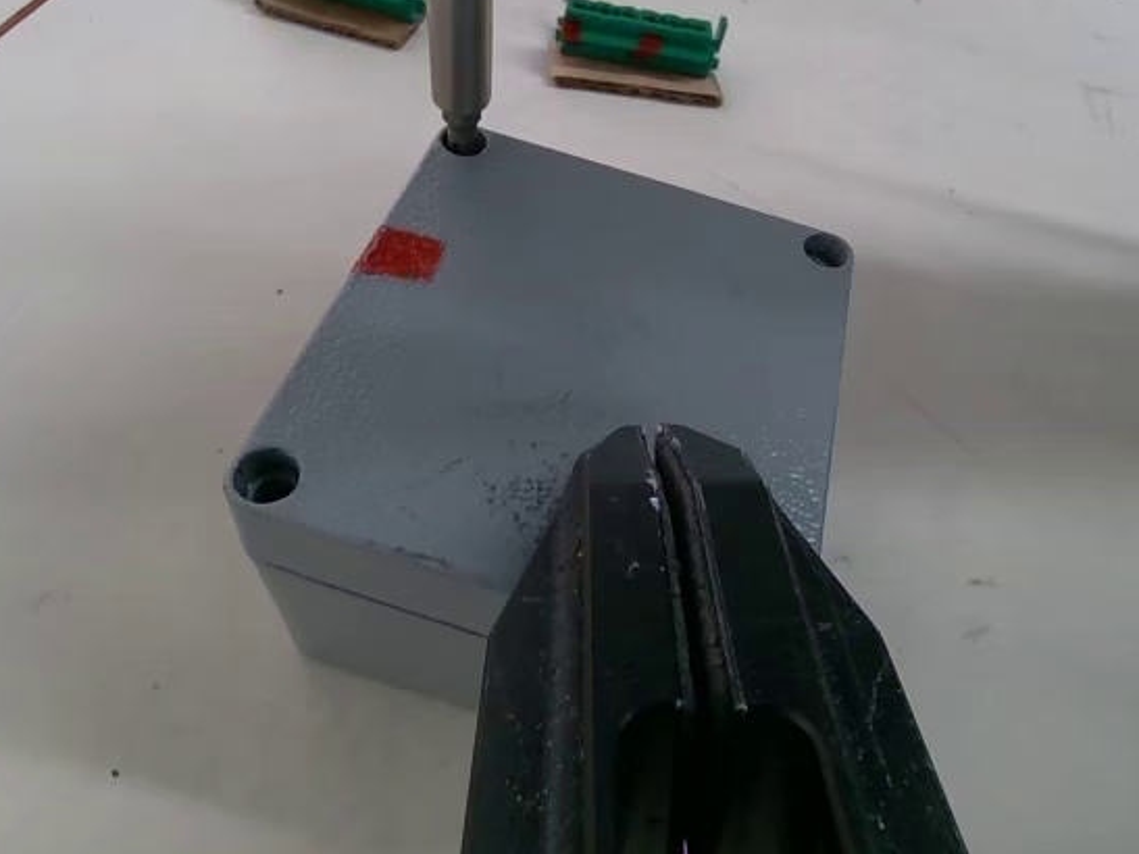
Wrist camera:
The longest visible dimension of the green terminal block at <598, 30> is 5 centimetres.
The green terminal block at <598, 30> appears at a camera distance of 24 centimetres.
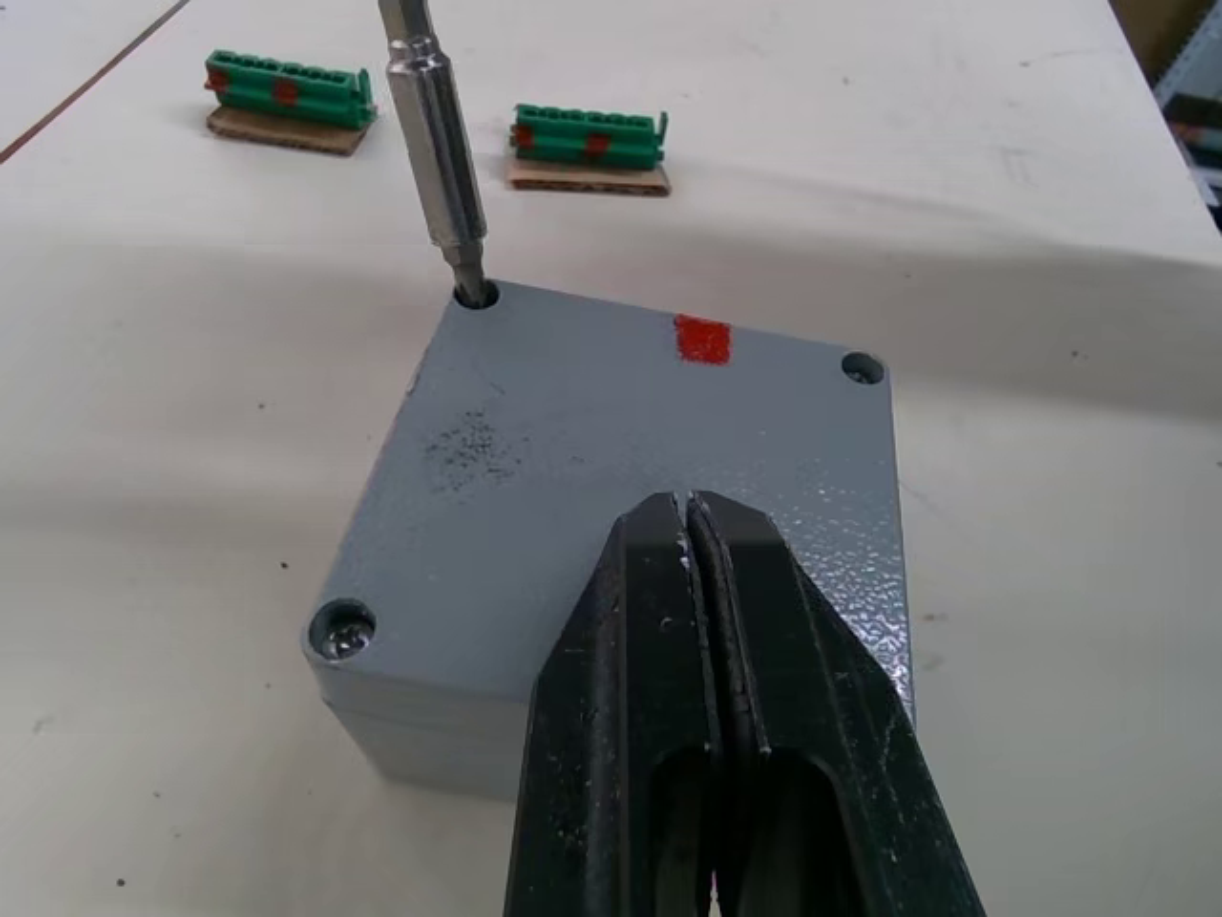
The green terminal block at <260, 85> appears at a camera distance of 22 centimetres.
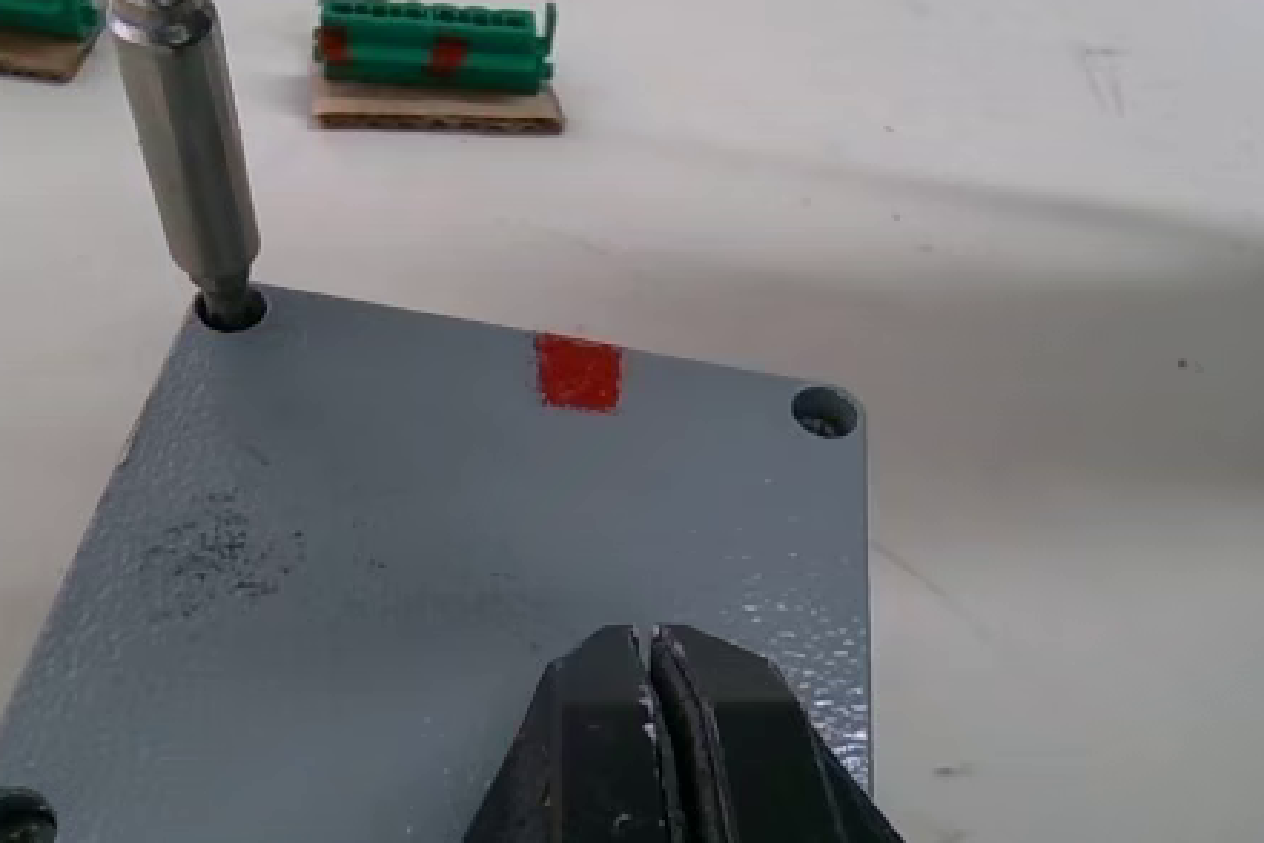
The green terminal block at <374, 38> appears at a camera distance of 22 centimetres.
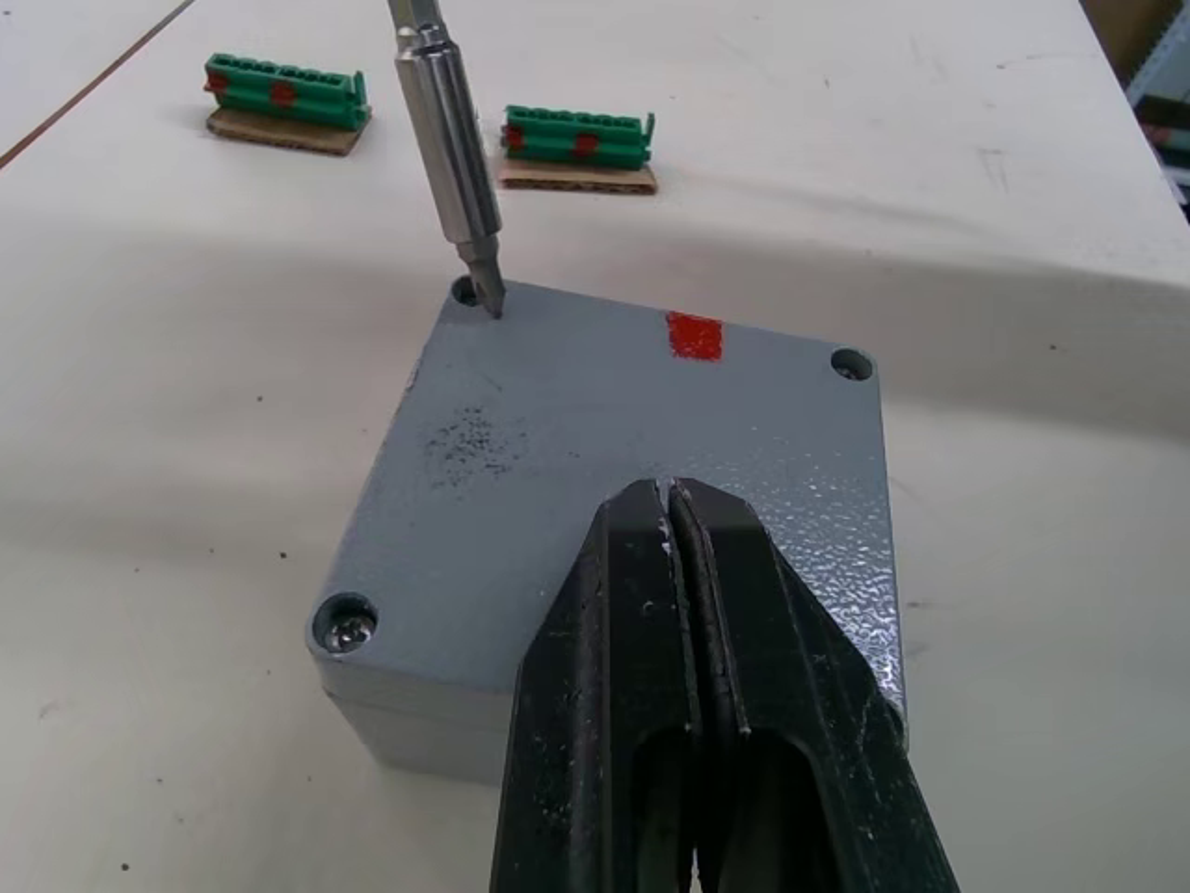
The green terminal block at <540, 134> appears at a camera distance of 23 centimetres.
